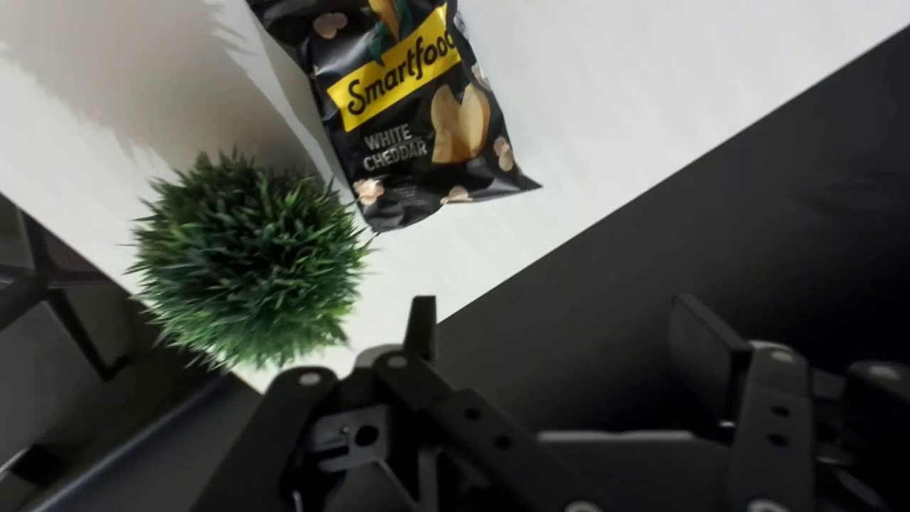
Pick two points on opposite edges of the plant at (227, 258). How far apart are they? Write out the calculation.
Real size: about 12.8 cm
Edge pixels: (136, 227), (354, 302)
Size in pixels = sqrt((354 - 136)^2 + (302 - 227)^2) = 231 px
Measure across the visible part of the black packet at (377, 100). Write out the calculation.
Real size: about 9.9 cm
Edge pixels: (323, 126), (475, 56)
Size in pixels = sqrt((475 - 323)^2 + (126 - 56)^2) = 167 px
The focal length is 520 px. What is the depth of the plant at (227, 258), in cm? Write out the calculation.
Distance = focal length * real size / size in pixels = 520 * 12.8 / 231 = 28.8 cm
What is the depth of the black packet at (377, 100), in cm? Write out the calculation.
Distance = focal length * real size / size in pixels = 520 * 9.9 / 167 = 30.8 cm
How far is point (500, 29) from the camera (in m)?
0.311
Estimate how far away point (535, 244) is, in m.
0.382
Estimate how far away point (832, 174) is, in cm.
37.2
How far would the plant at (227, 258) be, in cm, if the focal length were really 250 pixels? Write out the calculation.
Distance = focal length * real size / size in pixels = 250 * 12.8 / 231 = 13.9 cm
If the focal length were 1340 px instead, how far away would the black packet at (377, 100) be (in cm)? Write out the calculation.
Distance = focal length * real size / size in pixels = 1340 * 9.9 / 167 = 79.4 cm
